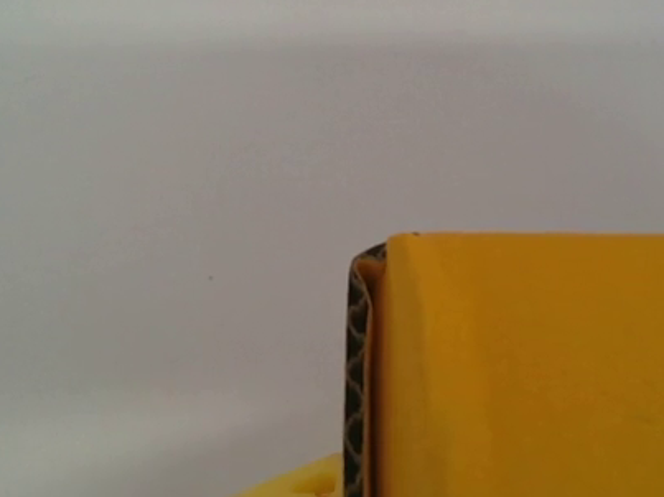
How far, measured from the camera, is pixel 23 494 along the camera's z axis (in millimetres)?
208

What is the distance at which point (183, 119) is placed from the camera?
276mm

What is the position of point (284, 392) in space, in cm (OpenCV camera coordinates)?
(-1.7, 5.3, 24.0)

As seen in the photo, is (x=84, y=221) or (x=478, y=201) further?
(x=478, y=201)

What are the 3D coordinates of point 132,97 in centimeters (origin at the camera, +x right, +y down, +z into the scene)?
(-8.2, -6.3, 27.5)

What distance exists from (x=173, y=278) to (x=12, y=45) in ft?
0.396

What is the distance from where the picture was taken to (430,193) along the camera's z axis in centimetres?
29.0

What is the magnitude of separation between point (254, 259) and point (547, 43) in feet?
0.692

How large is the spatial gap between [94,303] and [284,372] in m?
0.072

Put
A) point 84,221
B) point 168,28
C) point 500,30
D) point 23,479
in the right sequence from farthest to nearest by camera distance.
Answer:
point 500,30 → point 168,28 → point 84,221 → point 23,479

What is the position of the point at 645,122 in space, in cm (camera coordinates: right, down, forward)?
(17.2, -6.9, 34.2)

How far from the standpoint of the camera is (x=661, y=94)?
35.4 centimetres

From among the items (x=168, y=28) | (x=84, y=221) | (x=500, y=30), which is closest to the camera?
(x=84, y=221)

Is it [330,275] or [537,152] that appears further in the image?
[537,152]

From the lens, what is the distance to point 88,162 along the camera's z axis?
259 mm

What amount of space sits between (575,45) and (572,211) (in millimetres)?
110

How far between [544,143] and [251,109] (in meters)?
0.146

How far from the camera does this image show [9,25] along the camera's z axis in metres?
0.275

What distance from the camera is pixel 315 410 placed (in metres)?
0.239

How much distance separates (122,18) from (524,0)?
21.6 centimetres

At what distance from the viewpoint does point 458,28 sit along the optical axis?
33.7 cm

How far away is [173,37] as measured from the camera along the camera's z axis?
0.292 m
